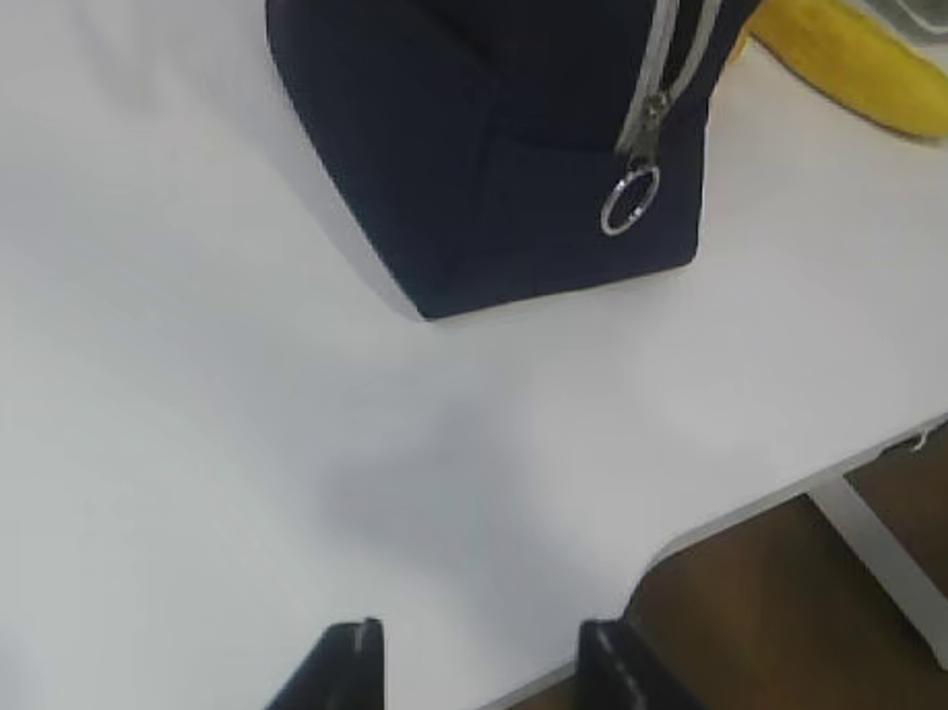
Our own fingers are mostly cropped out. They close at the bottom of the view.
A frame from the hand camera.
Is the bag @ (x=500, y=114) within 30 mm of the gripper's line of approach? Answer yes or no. no
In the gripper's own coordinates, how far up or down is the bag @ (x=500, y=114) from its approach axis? 47 mm up
